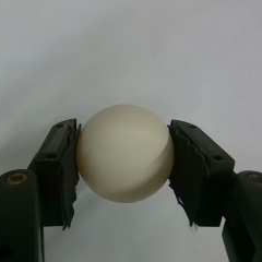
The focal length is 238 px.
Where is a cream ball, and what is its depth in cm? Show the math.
Location: (123, 153)
Opposite edges: (125, 105), (125, 202)
Size in pixels = 202 - 105 = 97 px
True size: about 3.7 cm
Depth = focal length * true size / size in pixels = 238 * 3.7 / 97 = 9.1 cm
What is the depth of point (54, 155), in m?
0.077
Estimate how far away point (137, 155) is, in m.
0.083
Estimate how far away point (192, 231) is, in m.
0.155
